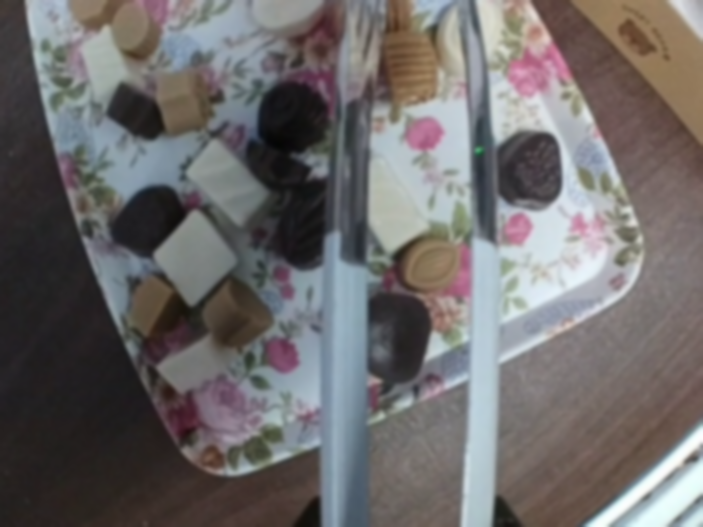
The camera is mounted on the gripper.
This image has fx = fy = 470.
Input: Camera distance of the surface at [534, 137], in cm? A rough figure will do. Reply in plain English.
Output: Its depth is about 17 centimetres.
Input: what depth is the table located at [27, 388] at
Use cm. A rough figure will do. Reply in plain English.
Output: I'd say 20 centimetres.
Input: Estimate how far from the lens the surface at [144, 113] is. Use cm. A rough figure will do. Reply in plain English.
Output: 17 centimetres, roughly.
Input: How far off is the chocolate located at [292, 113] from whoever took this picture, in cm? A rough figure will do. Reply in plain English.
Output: Maybe 17 centimetres.
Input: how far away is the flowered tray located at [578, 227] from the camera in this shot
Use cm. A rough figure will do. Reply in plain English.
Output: Around 18 centimetres.
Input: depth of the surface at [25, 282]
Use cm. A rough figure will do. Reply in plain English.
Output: It's about 20 centimetres away.
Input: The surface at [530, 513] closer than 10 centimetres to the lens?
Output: Nope
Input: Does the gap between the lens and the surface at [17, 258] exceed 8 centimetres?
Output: Yep
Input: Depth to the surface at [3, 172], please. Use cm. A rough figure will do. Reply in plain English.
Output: Roughly 20 centimetres.
